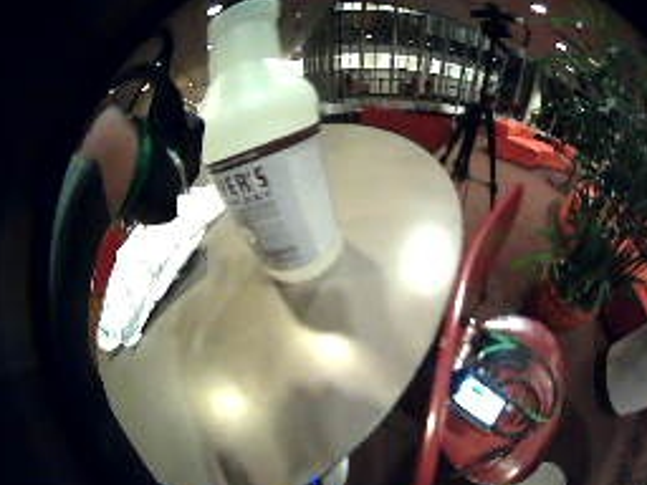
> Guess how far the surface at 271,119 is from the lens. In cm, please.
8.9 centimeters
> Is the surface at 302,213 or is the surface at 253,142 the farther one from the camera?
the surface at 302,213
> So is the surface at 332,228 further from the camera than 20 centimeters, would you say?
no
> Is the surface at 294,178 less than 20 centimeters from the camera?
yes
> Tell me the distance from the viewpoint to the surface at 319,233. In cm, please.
14.7 centimeters
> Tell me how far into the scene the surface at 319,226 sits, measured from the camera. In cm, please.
14.4 centimeters
